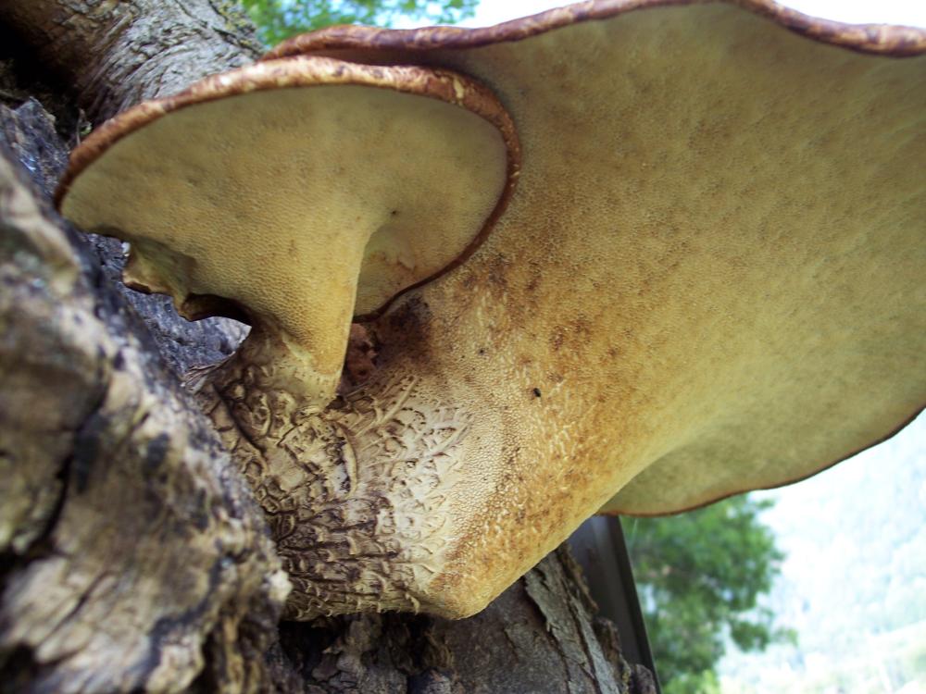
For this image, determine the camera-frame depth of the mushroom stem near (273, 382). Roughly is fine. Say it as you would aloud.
Three hundred one millimetres
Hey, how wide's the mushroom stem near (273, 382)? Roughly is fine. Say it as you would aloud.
Twenty-eight millimetres
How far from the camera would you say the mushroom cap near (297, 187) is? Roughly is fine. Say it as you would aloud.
Two hundred seventy-four millimetres
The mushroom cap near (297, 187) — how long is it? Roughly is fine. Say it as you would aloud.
One hundred nine millimetres
